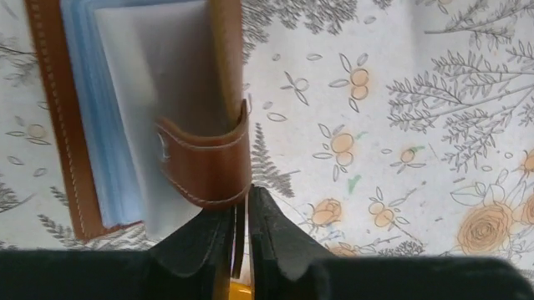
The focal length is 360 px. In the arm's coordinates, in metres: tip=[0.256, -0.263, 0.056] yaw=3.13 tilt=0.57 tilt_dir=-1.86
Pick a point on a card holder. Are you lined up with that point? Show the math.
Card holder: at (200, 158)
Going straight down, the gripper lands at: (229, 156)
Gap right in the image ≈ -0.017 m
Gap up in the image ≈ 0.028 m
Image right, in the arm's axes = (cos(yaw), sin(yaw)) = (cos(3.13), sin(3.13)) = (-1.000, 0.012)
Image up, in the arm's axes = (-sin(yaw), cos(yaw)) = (-0.012, -1.000)
Move = gap right × image right + gap up × image up = -0.017 × (-1.000, 0.012) + 0.028 × (-0.012, -1.000) = (0.017, -0.028) m
New position = tip + move = (0.256, -0.263) + (0.017, -0.028) = (0.273, -0.291) m
Length of the move = √(0.017² + (-0.028)²) = 0.033 m
Lined up (within 0.02 m)? 0.033 ≥ 0.02, so no
